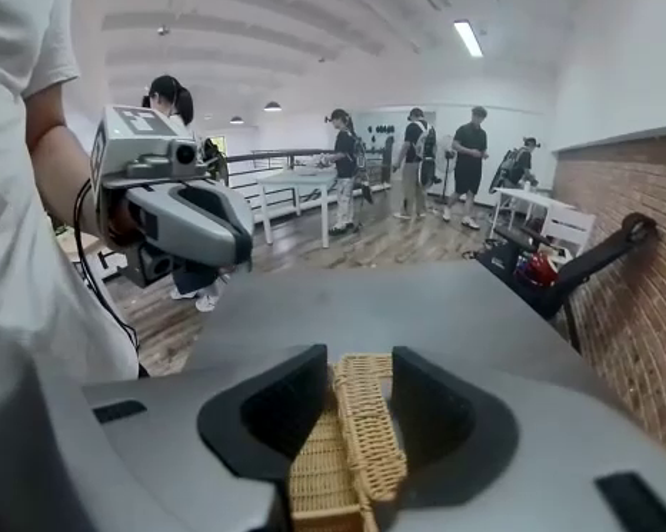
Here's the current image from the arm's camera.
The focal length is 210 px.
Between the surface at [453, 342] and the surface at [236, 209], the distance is 455 mm.
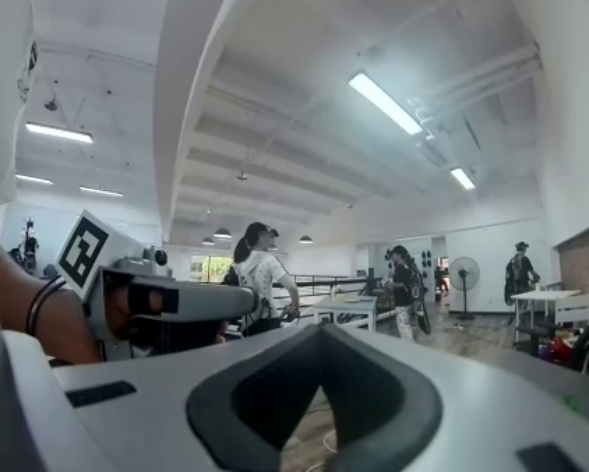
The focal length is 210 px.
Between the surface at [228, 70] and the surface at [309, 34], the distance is 1093 mm.
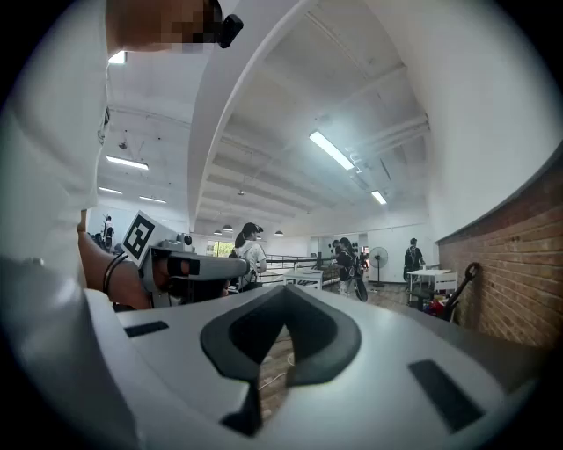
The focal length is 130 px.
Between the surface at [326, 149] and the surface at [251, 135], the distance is 1604 mm.
